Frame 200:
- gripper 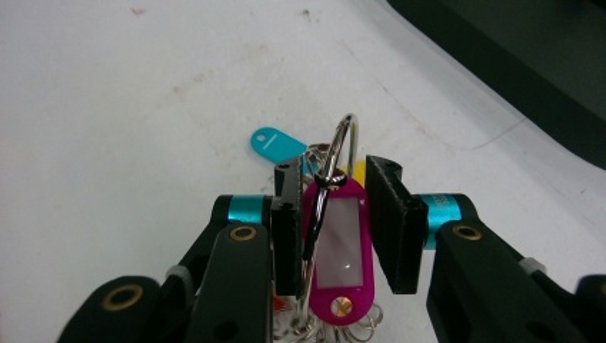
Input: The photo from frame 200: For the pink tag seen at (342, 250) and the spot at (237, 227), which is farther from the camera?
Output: the pink tag seen at (342, 250)
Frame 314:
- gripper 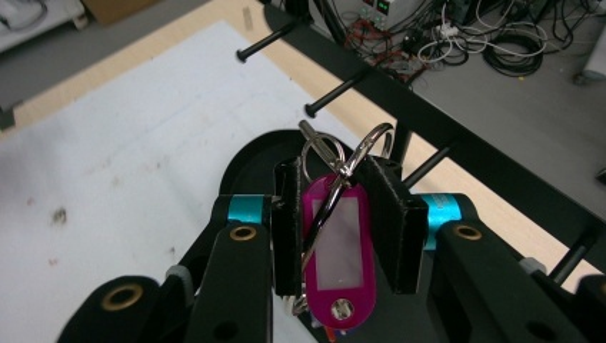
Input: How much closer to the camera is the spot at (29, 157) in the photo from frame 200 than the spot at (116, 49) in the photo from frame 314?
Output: 126.9cm
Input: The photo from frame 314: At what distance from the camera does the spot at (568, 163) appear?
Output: 101.7cm
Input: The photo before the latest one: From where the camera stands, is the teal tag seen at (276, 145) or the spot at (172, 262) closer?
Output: the spot at (172, 262)
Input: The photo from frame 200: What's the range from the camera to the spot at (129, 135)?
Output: 20.4cm
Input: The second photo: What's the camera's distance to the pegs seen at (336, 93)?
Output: 17.7cm
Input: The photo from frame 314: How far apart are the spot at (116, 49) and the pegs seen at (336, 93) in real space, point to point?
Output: 166.3cm
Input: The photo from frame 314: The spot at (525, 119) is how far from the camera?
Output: 110.9cm
